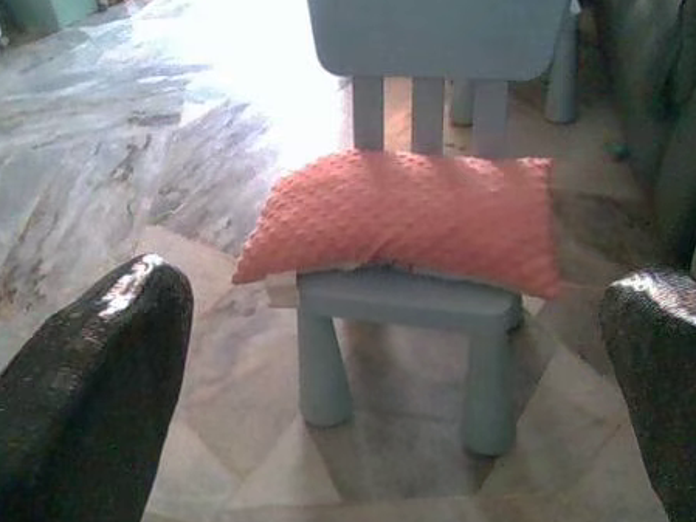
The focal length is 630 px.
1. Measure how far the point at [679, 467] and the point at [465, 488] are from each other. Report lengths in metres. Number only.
0.920
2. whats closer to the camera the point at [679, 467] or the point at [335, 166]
point at [679, 467]
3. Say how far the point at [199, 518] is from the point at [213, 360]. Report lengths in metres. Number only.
0.310
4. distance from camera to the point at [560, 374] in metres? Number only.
1.075
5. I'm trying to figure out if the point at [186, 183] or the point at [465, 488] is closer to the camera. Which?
point at [465, 488]
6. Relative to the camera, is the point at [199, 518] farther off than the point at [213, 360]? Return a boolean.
false
